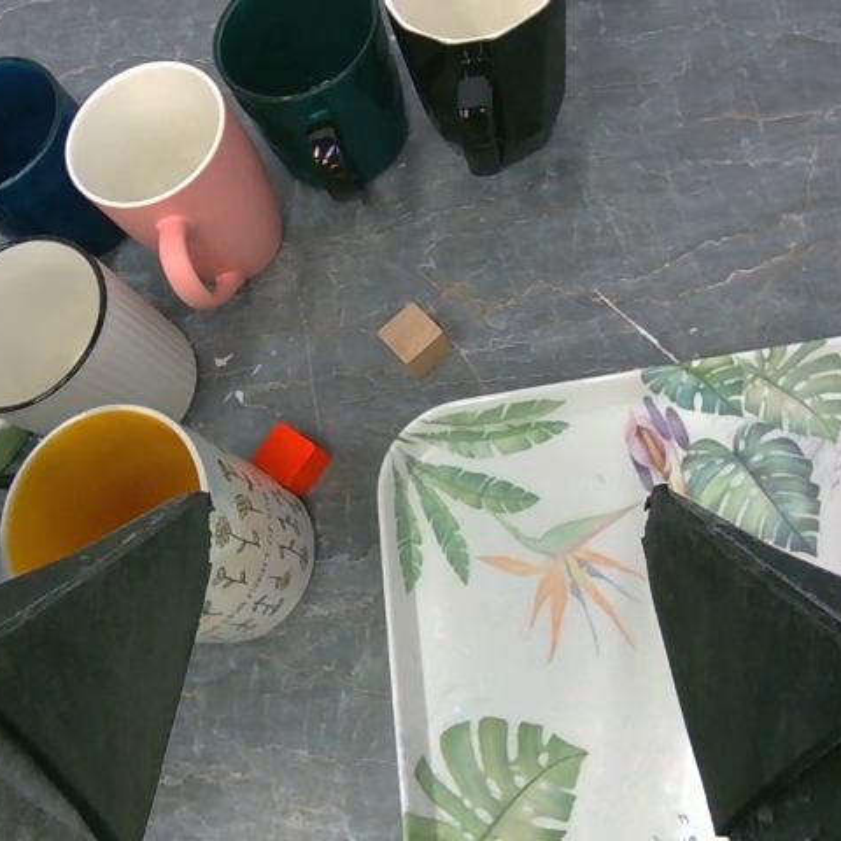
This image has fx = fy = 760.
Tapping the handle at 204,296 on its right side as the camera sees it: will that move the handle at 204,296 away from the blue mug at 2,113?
no
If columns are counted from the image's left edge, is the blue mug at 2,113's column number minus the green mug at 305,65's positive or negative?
negative
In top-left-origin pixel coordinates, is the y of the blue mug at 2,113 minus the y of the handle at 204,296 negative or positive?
negative
